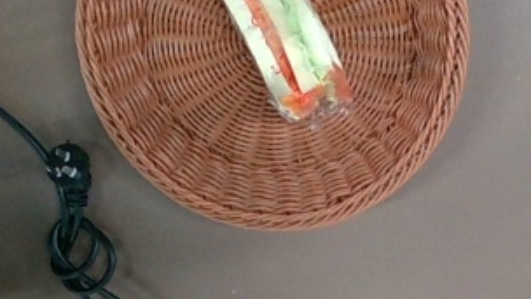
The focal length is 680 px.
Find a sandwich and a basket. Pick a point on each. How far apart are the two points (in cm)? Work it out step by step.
Sandwich: at (278, 49), depth ≈ 45.2 cm
Basket: at (151, 77), depth ≈ 55.2 cm
Difference across the image ≈ 11.3 cm
Depth difference = 55.2 - 45.2 = 10.0 cm
Straight-line distance = √(difference across the image² + depth difference²) = √(11.3² + 10.0²) = 15.1 cm
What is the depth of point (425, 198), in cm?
60.3
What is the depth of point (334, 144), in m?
0.571
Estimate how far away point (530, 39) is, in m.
0.549
